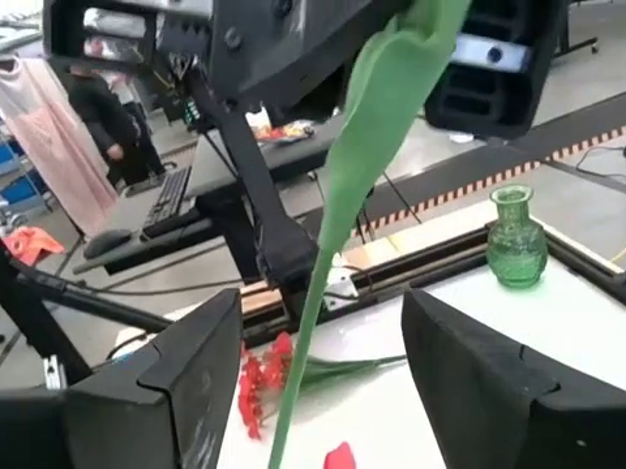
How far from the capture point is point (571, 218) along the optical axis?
6.967 feet

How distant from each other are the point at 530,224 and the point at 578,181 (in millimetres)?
2185

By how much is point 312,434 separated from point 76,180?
406.9cm

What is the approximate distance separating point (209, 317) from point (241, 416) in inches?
19.49

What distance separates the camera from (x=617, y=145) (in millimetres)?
2592

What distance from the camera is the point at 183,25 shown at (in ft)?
0.477

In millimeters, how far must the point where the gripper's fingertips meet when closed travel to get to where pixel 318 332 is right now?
526

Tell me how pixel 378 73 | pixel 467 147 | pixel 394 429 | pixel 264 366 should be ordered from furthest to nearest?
pixel 467 147 → pixel 264 366 → pixel 394 429 → pixel 378 73

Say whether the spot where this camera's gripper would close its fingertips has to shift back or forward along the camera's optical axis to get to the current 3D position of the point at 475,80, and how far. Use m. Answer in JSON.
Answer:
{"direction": "forward", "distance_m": 0.070}

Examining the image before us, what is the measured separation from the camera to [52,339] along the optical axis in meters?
0.563

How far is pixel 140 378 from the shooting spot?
59 mm

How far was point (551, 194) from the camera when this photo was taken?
2.359 m

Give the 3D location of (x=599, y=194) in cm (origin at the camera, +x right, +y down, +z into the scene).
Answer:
(144.7, -20.2, 221.8)

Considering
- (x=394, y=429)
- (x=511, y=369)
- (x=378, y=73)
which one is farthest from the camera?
(x=394, y=429)

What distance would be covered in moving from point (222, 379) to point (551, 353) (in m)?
0.500

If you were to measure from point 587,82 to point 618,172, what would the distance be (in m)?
1.676

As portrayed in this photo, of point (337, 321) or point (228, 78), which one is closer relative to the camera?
point (228, 78)

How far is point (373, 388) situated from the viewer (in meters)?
0.509

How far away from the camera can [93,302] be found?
55.2 cm

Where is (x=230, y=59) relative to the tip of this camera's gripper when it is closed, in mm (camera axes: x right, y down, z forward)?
(-30, -76, 24)

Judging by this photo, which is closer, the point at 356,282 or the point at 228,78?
the point at 228,78

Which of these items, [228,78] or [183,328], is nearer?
[183,328]

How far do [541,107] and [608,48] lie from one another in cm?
141.0

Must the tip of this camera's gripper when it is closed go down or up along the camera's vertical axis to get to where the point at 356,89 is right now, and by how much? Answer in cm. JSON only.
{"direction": "up", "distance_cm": 5.4}

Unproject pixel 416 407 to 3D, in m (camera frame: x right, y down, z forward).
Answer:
(0.114, 0.192, 0.472)

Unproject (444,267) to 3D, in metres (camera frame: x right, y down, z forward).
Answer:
(0.196, 0.050, 0.649)

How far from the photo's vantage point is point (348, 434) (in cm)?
46.6
